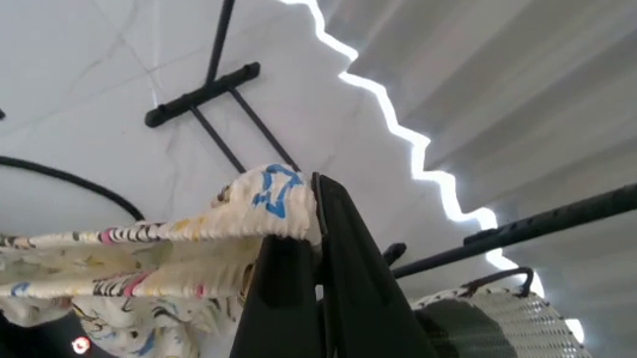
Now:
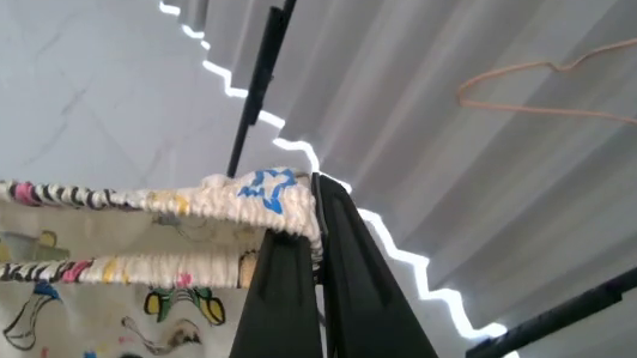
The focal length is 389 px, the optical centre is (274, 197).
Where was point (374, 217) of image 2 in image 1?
[379, 89]
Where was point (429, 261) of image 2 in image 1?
[429, 141]
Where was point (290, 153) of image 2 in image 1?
[290, 11]
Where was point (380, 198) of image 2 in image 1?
[386, 69]
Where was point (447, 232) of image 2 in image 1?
[454, 111]
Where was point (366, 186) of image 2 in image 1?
[373, 54]
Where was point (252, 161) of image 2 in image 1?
[245, 18]
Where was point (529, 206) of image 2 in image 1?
[552, 87]
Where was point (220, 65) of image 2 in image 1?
out of view
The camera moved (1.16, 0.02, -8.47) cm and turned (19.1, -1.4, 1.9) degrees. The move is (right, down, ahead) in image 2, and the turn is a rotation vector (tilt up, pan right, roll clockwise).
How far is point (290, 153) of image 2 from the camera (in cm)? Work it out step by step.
Same point in image 1: (290, 11)
Lens distortion: small
With the camera's turn undone = (290, 11) rotated by (-19.1, 1.4, -1.9) degrees = (294, 152)
Disparity in x = 294 - 290 = 4 px, too small to triangulate
Depth by eye ≈ 163.0 cm
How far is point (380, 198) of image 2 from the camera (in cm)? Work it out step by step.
Same point in image 1: (386, 69)
Lens distortion: small
With the camera's turn undone = (386, 69) rotated by (-19.1, 1.4, -1.9) degrees = (388, 199)
Disparity in x = 388 - 380 = 8 px, too small to triangulate
Depth by eye ≈ 157.0 cm
